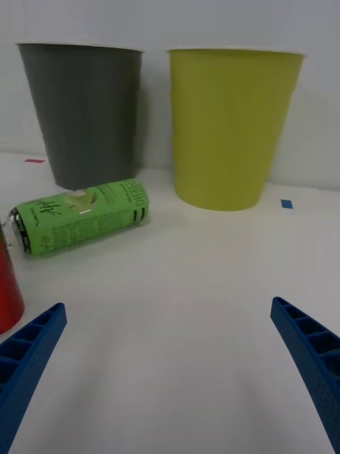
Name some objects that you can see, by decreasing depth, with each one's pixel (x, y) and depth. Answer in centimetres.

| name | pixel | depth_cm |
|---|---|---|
| dark gray bin | [84, 98] | 42.1 |
| yellow-green bin | [230, 106] | 37.2 |
| green can | [66, 219] | 31.9 |

